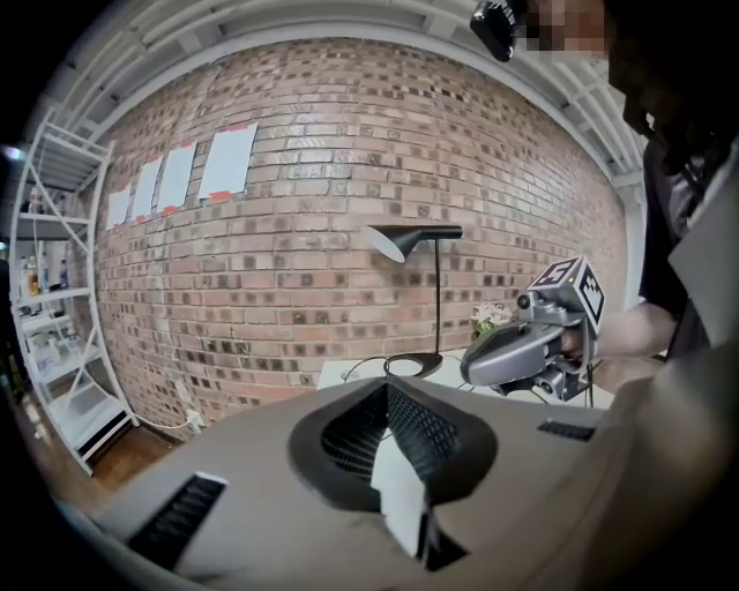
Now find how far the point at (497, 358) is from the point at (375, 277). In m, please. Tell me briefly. 0.468 m
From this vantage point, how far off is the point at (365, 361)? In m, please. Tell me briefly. Close to 0.578 m.
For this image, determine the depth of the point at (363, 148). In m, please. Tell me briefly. Somewhere near 0.508 m.
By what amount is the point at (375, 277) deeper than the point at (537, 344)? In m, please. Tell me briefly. Estimated 0.452 m.
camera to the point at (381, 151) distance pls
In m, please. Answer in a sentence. That's 0.521 m.
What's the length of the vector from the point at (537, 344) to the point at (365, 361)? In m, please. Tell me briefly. 0.538 m or so.
